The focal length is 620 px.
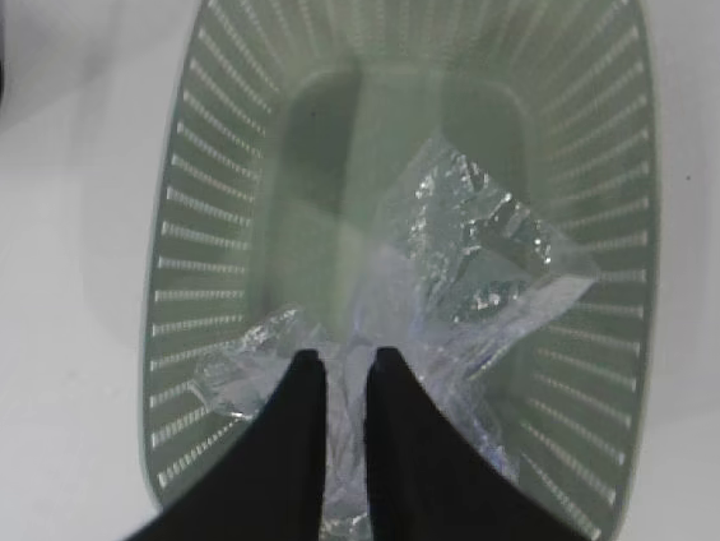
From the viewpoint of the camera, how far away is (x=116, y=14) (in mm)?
299

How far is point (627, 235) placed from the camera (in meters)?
0.213

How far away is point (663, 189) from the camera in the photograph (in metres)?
0.280

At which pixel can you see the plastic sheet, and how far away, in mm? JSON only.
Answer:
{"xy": [487, 260], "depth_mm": 276}

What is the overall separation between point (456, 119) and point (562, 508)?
6.50 inches

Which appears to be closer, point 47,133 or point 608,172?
point 608,172

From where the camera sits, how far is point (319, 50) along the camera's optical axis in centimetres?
28.2

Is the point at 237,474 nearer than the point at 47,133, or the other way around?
the point at 237,474

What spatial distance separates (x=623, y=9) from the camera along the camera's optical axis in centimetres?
21.5

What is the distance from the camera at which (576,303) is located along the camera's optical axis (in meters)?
0.245

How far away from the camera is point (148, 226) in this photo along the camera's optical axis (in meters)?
0.293

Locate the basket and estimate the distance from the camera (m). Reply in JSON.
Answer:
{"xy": [194, 209], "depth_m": 0.234}

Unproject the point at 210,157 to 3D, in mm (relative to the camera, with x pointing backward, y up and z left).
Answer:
(-244, 44, 59)

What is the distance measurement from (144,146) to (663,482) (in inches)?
10.85

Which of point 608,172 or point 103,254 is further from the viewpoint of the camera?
point 103,254

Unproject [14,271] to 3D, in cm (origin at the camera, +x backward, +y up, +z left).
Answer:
(-29.6, 0.0, 16.3)

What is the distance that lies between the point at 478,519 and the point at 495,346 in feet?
0.686

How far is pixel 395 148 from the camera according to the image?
28.6cm

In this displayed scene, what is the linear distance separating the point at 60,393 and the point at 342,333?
133 millimetres
